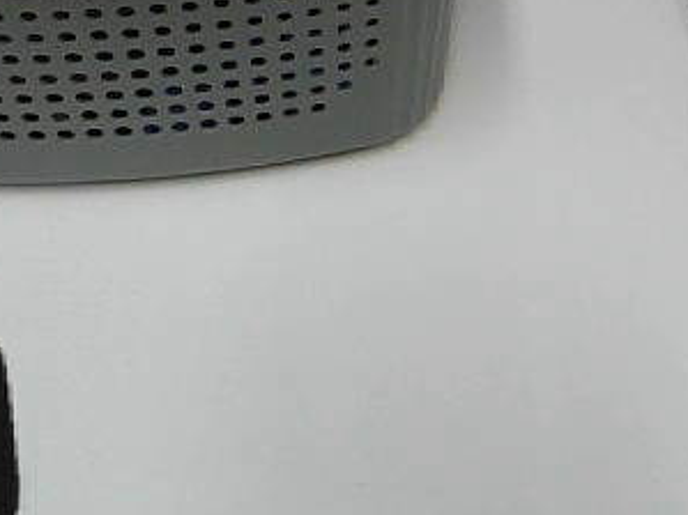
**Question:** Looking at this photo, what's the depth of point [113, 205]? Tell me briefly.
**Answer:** The camera is 447 millimeters from point [113, 205].

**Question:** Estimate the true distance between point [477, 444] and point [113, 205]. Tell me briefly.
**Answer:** It comes to 168 millimeters.

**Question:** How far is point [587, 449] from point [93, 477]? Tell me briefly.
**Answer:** Looks like 162 millimeters.

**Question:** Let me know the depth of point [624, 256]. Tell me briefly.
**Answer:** I'd say 430 millimeters.

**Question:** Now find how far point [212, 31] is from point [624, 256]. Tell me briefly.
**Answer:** roughly 176 millimeters

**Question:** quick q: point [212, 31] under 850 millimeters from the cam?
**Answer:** Yes.

